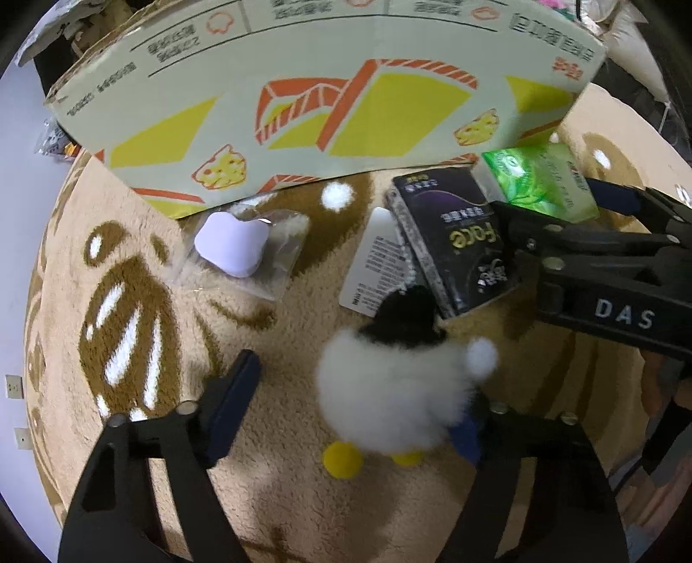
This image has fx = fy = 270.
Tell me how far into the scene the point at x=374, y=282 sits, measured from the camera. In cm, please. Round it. 12 centimeters
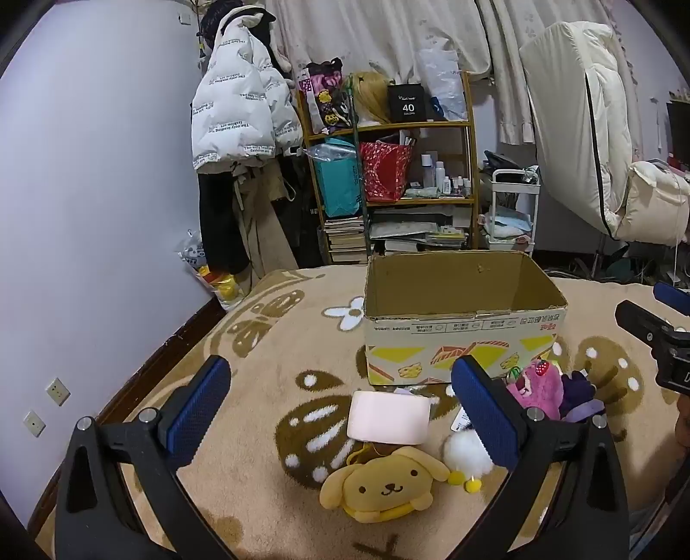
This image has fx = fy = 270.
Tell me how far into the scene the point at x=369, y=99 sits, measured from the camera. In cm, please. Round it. 88 centimeters
